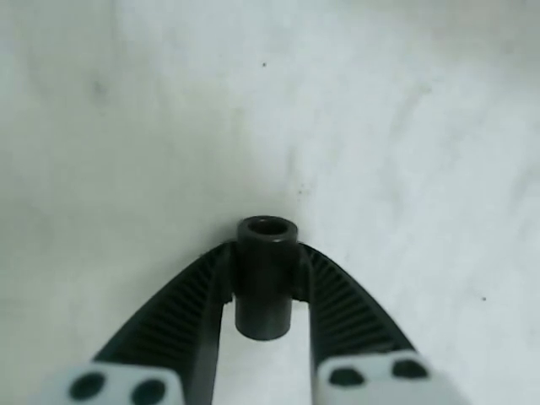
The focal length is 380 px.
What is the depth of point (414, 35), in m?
0.121
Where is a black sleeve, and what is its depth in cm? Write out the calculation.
Location: (266, 279)
Opposite edges: (254, 339), (274, 217)
Span in pixels = sqrt((274 - 254)**2 + (339 - 217)**2) = 124 px
Actual span ~ 4.0 cm
Distance = focal length * actual span / span in pixels = 380 * 4.0 / 124 = 12.3 cm
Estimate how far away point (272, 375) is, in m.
0.138
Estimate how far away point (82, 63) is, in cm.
11.7
